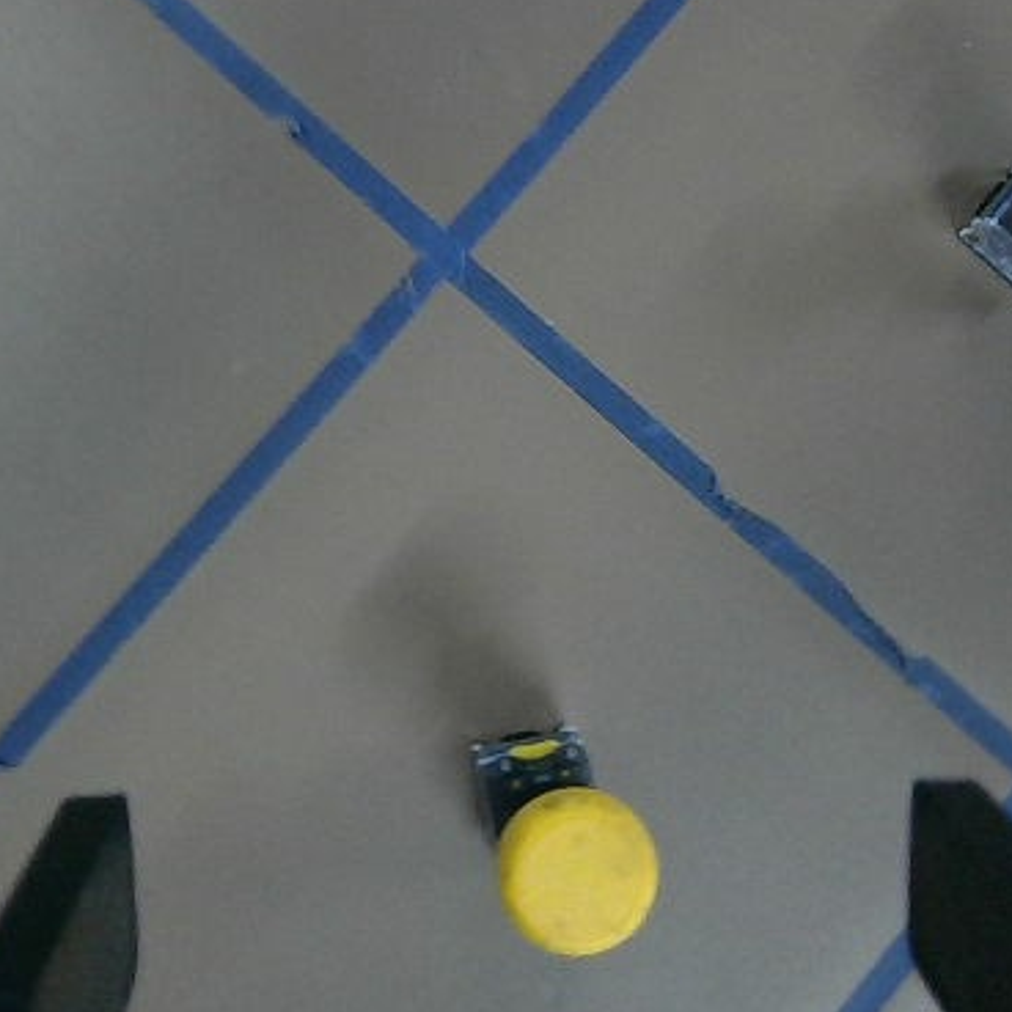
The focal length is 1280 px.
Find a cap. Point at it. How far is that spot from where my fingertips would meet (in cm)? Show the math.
Where the fingertips would meet: at (512, 818), depth ~ 16.0 cm
Cap: at (573, 853), depth ~ 29.8 cm
Forward = object depth - fingertip depth = 29.8 - 16.0 = 13.8 cm
Right of the fingertips ~ 2.4 cm
Down from the fingertips ~ 5.8 cm
Distance = sqrt(forward**2 + right**2 + down**2) = sqrt(13.8**2 + 2.4**2 + 5.8**2) = 15.2 cm
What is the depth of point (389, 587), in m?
0.378
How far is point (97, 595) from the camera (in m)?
0.373
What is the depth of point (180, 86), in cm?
38.1
